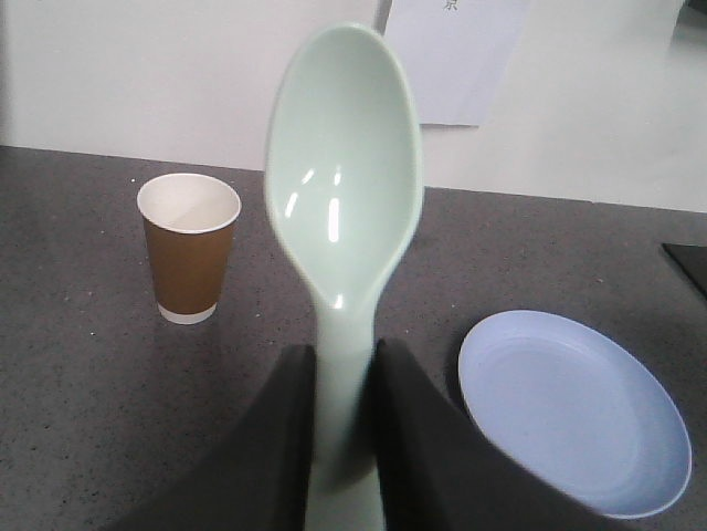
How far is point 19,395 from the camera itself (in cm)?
45.6

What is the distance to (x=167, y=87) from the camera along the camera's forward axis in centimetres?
69.6

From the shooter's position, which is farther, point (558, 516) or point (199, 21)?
point (199, 21)

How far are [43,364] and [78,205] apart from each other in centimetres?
23.5

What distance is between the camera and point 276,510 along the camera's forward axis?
0.063 m

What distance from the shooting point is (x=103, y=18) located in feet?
2.081

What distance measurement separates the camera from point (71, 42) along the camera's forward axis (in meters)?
0.647

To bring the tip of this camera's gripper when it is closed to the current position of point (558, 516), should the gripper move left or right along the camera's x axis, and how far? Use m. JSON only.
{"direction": "right", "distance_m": 0.024}

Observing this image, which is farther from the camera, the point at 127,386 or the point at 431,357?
the point at 431,357

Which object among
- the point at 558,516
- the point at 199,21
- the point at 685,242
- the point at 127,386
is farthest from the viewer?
the point at 685,242

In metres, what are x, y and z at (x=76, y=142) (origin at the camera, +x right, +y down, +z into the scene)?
(-0.350, -0.132, 0.729)

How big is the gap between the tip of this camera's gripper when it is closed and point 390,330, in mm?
480

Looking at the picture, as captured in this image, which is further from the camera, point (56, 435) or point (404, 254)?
point (404, 254)

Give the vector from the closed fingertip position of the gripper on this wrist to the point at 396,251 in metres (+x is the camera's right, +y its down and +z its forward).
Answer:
(0.012, -0.028, 0.005)

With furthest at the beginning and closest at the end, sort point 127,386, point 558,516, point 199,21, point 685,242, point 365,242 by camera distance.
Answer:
point 685,242 > point 199,21 > point 127,386 > point 365,242 > point 558,516

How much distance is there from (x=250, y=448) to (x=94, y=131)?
2.416ft

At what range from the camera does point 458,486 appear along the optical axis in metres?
0.069

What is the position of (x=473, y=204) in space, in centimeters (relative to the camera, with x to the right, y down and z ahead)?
(20.0, -5.7, 82.7)

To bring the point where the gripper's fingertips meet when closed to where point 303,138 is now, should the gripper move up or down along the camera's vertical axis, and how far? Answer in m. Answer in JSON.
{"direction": "up", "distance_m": 0.055}

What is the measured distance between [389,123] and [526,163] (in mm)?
758

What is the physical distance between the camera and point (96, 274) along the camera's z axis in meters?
0.574

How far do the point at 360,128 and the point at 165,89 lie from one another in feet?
2.055

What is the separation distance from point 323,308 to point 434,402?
35 millimetres

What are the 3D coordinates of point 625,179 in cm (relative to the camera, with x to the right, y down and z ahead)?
(45.6, -10.0, 88.2)

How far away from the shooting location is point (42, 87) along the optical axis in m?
0.678

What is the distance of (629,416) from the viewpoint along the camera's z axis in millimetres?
553

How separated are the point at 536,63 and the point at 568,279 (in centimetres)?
29.0
